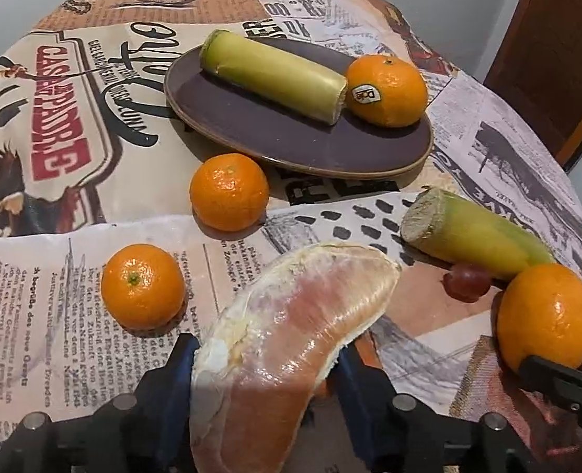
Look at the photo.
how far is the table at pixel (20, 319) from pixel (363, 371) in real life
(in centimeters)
I get 14.3 centimetres.
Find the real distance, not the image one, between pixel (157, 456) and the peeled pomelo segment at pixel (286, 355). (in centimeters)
Roughly 4.9 centimetres in a straight line.
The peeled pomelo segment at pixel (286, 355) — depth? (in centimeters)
Roughly 9.4 centimetres.
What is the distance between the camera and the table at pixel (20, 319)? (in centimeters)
It's roughly 10.2 centimetres from the lens.
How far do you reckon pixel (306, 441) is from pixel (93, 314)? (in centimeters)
Close to 10.1 centimetres.
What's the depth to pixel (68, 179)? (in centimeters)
14.7 centimetres, roughly.
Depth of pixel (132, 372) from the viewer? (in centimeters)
Looks like 10.5 centimetres.
